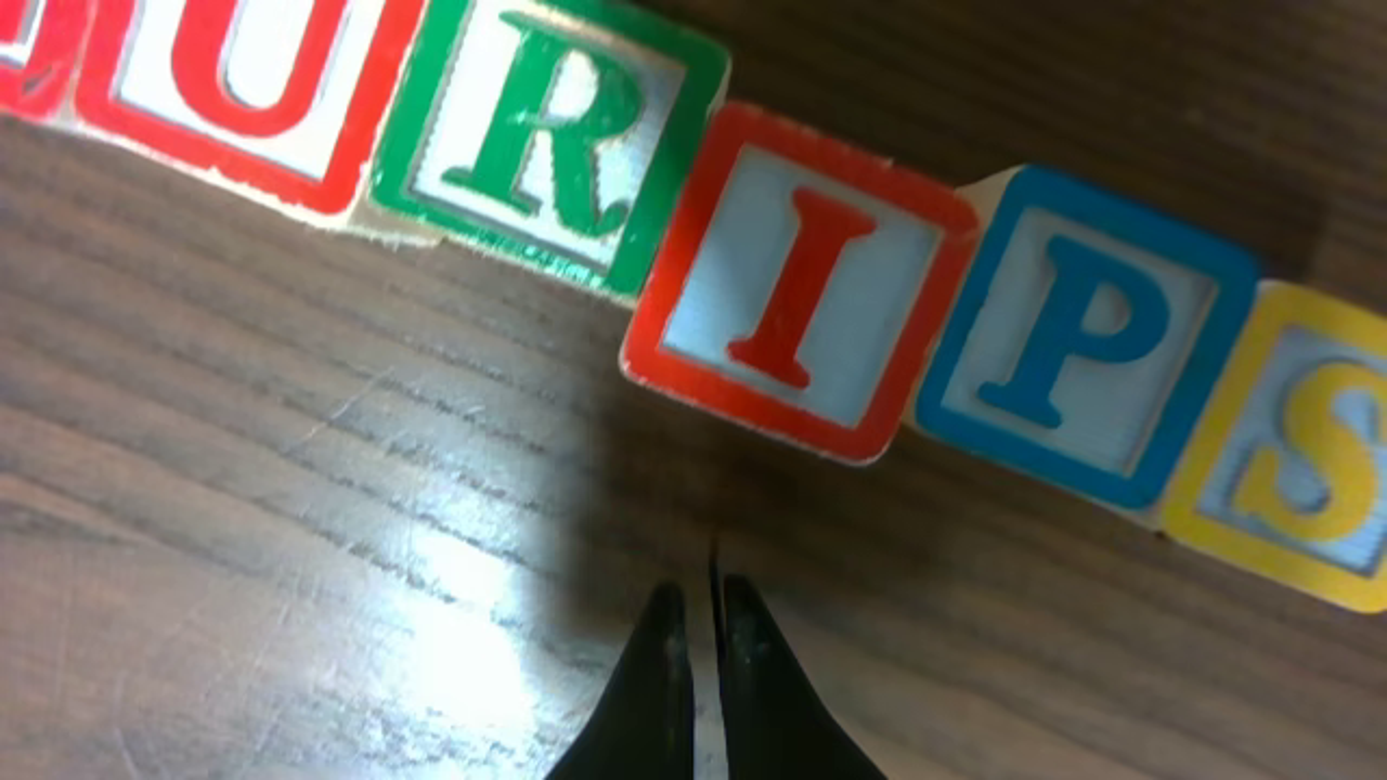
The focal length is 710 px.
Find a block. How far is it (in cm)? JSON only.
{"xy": [820, 241], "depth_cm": 7.2}
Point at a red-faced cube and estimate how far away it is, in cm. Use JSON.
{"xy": [232, 85], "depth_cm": 6.9}
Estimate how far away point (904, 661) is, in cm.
11.0
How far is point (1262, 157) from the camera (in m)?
0.101
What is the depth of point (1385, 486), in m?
0.076
